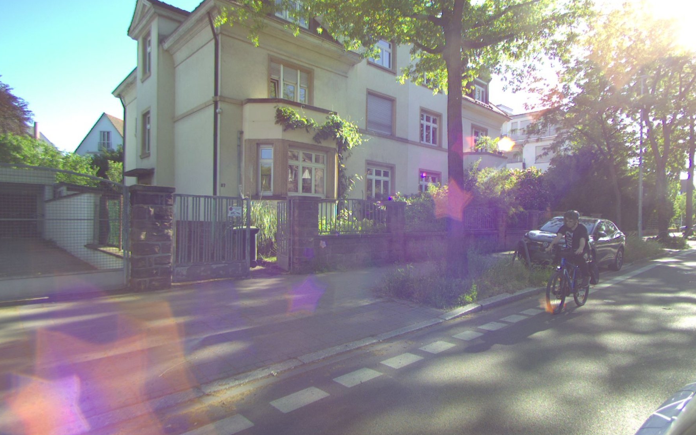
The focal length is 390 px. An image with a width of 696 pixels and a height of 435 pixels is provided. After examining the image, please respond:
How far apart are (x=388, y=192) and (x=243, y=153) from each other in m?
8.18

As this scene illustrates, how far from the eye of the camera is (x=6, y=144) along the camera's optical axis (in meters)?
25.5

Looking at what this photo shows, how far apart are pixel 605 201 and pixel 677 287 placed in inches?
783

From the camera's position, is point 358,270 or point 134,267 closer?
point 134,267

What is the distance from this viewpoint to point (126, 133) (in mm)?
22006

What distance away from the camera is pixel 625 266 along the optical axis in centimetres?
1302

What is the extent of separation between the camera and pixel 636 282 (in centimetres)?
962

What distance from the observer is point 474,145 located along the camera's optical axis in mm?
24485

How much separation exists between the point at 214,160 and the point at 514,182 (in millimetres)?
15546

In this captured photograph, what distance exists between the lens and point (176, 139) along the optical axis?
16091mm

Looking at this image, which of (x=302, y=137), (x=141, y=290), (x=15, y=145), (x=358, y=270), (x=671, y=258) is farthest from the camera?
(x=15, y=145)

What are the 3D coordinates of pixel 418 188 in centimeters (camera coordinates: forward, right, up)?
(2043, 370, 144)

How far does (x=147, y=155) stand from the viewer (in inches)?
658

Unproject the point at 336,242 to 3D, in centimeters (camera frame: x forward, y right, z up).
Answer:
(1003, -28, -62)

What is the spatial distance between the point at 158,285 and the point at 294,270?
9.88ft

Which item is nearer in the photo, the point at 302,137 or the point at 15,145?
the point at 302,137

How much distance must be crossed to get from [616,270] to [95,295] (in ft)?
44.4

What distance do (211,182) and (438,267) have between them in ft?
28.2

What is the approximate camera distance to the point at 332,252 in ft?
32.5

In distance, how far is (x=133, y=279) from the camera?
23.0 ft

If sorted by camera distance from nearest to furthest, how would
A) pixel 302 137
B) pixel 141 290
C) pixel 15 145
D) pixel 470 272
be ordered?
pixel 141 290 < pixel 470 272 < pixel 302 137 < pixel 15 145

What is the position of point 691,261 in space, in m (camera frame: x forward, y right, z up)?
(14.03, 12.37, -1.54)

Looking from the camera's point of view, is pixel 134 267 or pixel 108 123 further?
pixel 108 123
